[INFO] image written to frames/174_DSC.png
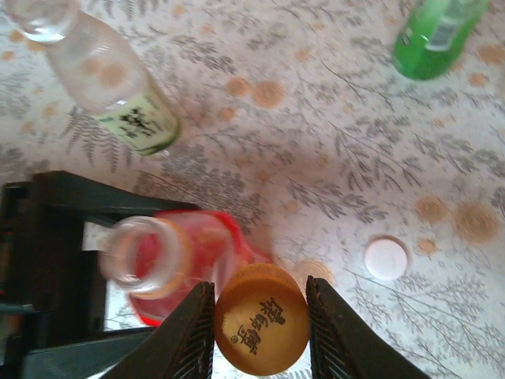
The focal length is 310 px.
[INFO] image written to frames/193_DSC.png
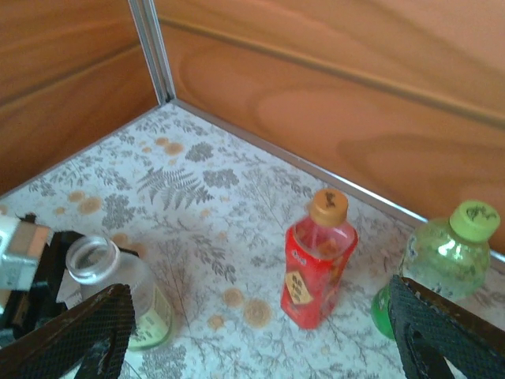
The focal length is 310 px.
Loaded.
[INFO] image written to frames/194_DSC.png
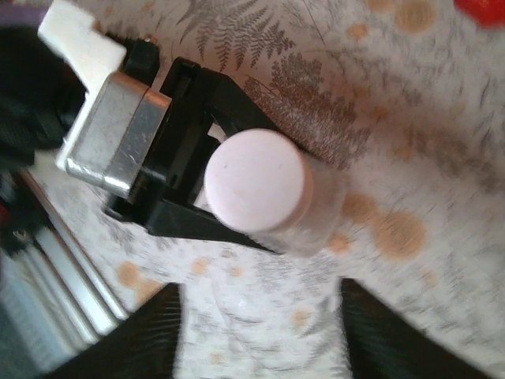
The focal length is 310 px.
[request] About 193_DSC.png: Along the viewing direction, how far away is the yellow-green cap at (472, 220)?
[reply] 23.6 cm
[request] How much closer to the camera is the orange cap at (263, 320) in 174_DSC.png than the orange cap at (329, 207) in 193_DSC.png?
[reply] 16.4 cm
